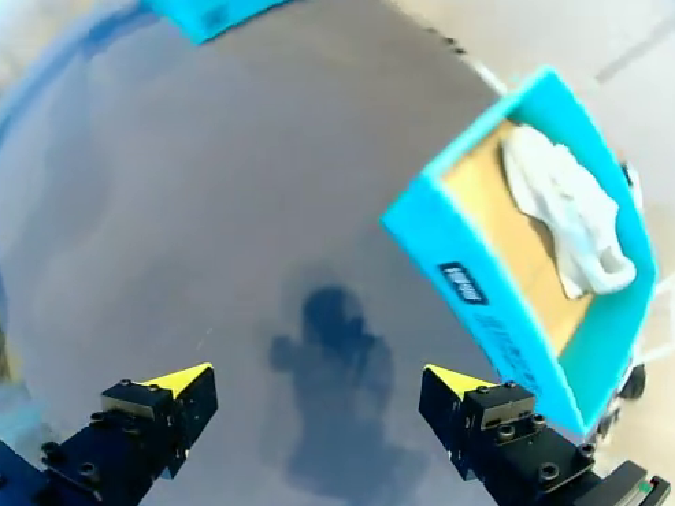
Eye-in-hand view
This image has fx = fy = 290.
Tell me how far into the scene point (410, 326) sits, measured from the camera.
32.7 centimetres
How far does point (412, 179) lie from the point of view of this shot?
34.8 centimetres
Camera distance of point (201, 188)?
31.9 centimetres
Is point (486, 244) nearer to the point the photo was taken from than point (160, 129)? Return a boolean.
true
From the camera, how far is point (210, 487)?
27.1 centimetres
